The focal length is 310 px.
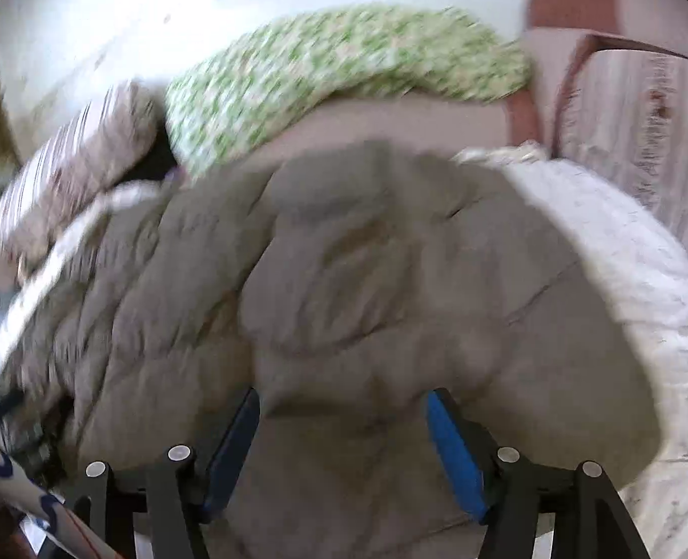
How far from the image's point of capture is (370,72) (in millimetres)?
430

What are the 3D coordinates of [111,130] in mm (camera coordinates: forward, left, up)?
(508, 534, 367)

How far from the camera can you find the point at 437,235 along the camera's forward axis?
183 mm

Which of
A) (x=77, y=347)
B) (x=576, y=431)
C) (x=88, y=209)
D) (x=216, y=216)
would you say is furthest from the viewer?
(x=88, y=209)

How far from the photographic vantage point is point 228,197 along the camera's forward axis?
0.719 feet

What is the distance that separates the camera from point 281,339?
136mm

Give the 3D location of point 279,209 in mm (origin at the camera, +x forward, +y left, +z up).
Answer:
(202, 43, 48)

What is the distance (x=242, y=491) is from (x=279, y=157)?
568 millimetres

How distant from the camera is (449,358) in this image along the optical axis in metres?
0.13

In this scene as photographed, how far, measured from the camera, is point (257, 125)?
0.51 metres

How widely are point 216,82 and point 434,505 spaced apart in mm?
682

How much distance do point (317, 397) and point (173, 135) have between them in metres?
0.65

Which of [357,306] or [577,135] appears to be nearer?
[357,306]

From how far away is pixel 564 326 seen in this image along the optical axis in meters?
0.13

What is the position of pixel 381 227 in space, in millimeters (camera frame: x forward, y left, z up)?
(183, -23, 32)

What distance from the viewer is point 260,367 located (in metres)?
0.13

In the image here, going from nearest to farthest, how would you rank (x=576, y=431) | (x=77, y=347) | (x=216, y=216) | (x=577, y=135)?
(x=576, y=431) → (x=77, y=347) → (x=216, y=216) → (x=577, y=135)

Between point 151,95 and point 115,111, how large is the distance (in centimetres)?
19.2

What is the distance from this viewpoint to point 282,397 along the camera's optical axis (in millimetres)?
119

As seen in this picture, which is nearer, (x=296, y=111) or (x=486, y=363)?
(x=486, y=363)

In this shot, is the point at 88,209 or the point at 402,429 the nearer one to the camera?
the point at 402,429

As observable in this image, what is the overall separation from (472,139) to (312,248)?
538 mm

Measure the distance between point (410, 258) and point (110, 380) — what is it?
0.584 feet
